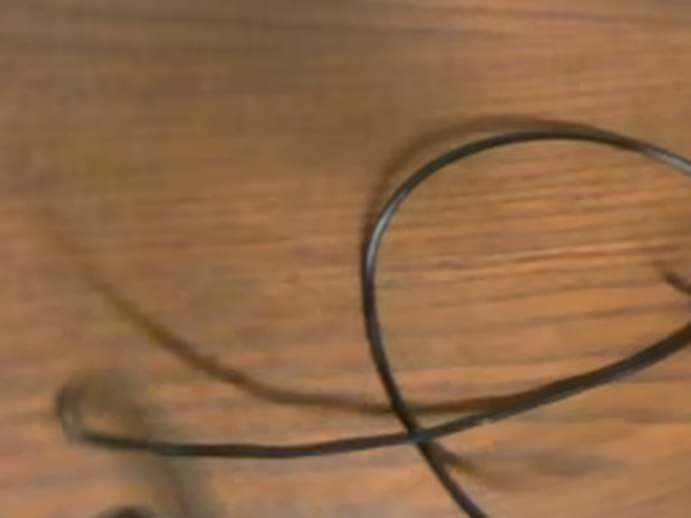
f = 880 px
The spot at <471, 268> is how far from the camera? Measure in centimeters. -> The camera is 35.3 cm from the spot at <471, 268>.
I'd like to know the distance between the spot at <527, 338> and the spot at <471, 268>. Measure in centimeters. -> roughly 3.7 cm
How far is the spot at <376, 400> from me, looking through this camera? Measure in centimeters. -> 33.7 cm, roughly.
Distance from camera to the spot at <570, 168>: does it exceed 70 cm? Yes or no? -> No
